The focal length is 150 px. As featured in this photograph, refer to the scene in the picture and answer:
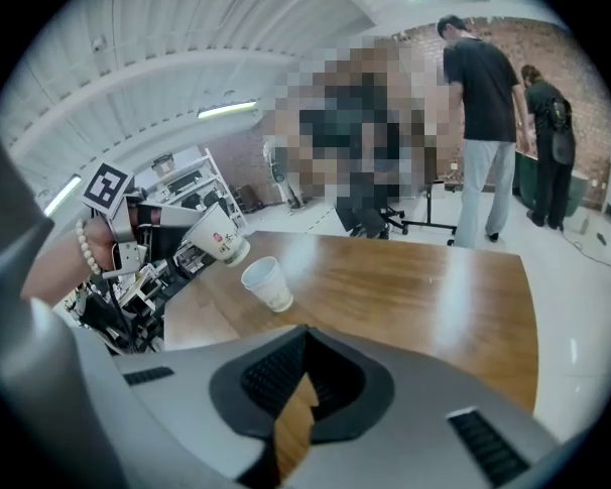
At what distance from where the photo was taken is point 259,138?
11.795 ft

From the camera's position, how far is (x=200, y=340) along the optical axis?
29.9 cm

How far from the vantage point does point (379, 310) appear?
225 millimetres

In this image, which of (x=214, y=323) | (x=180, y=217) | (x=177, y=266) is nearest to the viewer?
(x=180, y=217)

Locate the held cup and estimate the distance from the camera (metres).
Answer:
(216, 236), 0.201 metres

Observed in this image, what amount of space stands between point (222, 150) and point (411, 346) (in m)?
7.022

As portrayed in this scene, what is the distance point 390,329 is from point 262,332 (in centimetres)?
23.2

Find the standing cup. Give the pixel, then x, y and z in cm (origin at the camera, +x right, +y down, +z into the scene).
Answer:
(268, 283), at (-6.4, 6.8, 25.4)

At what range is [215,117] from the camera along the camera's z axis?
2.530m

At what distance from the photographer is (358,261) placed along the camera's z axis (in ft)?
1.109

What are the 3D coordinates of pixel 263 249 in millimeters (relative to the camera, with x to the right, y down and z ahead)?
(-167, 20, 593)

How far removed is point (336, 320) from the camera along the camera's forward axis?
242 mm

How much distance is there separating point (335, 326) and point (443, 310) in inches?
6.88

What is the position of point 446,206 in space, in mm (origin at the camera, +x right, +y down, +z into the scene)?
(1794, -498, 1507)

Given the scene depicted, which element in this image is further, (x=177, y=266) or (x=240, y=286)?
(x=177, y=266)

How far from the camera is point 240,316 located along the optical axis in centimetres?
33.0

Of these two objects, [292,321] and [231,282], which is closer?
[292,321]

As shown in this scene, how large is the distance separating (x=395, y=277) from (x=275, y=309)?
243 millimetres

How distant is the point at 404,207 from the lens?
1850mm
